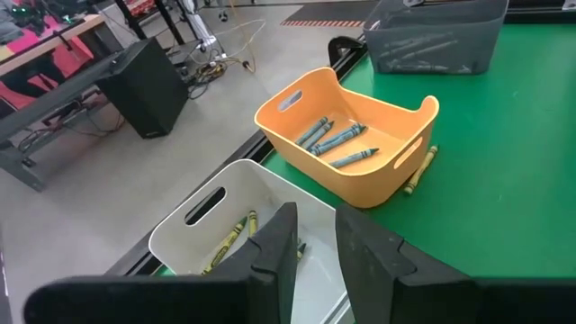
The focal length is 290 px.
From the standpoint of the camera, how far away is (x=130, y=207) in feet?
6.190

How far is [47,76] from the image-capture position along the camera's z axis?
2.846m

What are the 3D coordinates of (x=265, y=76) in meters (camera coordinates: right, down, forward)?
(-0.215, -0.763, 2.536)

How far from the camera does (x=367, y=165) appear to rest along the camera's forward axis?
0.377 m

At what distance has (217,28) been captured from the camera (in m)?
3.868

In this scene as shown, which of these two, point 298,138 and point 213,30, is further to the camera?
point 213,30

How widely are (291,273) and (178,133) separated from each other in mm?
2464

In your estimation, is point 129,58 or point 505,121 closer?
point 505,121

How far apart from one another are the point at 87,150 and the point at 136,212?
1.267 meters

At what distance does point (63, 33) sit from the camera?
210.9cm

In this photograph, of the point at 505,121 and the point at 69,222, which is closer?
the point at 505,121

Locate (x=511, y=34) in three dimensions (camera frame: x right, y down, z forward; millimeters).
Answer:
(366, -216, 478)

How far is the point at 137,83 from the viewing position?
211.9 centimetres

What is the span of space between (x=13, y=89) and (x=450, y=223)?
142.96 inches

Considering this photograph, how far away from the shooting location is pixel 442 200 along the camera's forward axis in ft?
1.034

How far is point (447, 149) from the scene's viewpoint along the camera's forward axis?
14.16 inches

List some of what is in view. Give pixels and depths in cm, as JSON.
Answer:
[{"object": "light grey bin", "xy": [225, 211], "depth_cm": 34.8}]

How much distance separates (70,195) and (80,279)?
2.748 meters
